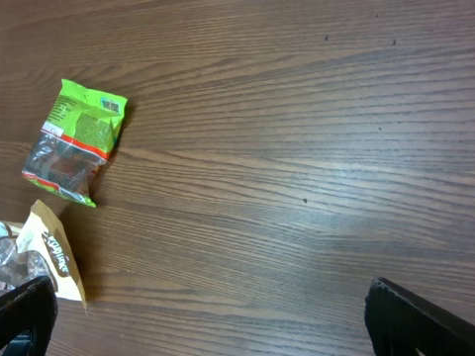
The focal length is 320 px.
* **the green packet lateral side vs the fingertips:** left
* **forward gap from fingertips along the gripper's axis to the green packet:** 34.4 cm
